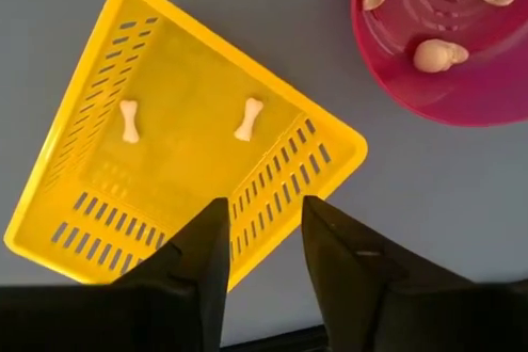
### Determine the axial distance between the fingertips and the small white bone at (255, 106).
8.7 centimetres

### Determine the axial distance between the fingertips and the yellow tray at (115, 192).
10.5 centimetres

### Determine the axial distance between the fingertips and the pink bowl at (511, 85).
6.0 centimetres

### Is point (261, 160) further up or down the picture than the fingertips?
Up

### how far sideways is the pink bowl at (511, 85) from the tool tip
Right 11.3 centimetres

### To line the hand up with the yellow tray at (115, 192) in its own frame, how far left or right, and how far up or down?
Left 8.6 centimetres, down 4.3 centimetres

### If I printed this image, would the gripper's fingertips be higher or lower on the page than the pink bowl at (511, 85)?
Lower

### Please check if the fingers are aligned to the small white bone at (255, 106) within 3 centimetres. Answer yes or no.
Yes

